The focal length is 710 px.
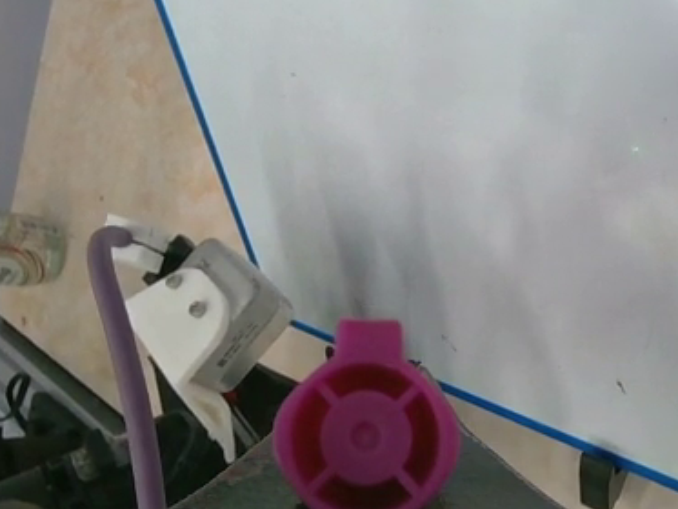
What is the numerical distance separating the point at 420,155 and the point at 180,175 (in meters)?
0.327

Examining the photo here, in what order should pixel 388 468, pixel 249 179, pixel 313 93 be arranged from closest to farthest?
pixel 388 468
pixel 313 93
pixel 249 179

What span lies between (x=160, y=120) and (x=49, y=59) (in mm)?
236

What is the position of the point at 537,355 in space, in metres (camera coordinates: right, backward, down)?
(0.077, -0.271, 0.039)

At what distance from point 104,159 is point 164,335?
42.8 centimetres

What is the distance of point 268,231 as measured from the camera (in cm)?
37.3

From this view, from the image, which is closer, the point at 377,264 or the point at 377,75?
the point at 377,75

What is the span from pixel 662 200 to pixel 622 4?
57 millimetres

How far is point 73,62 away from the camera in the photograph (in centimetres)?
70.3

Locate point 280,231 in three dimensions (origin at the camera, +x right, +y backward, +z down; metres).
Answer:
(-0.029, -0.363, -0.011)

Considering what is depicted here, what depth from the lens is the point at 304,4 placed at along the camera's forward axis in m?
0.273

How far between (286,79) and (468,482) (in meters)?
0.240

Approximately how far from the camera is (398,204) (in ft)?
0.938

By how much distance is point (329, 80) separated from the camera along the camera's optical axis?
281 mm

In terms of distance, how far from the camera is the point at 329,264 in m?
0.346

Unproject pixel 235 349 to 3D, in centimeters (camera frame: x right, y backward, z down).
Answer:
(-3.6, -25.6, 3.4)

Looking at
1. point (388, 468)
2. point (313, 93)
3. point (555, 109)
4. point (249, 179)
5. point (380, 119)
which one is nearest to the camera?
point (388, 468)

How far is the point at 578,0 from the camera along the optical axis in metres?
0.198

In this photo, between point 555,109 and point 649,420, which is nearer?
point 555,109

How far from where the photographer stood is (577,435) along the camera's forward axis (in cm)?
27.7

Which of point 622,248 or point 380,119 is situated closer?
point 622,248

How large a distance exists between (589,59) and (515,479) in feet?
0.497

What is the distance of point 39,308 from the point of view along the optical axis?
0.703 metres
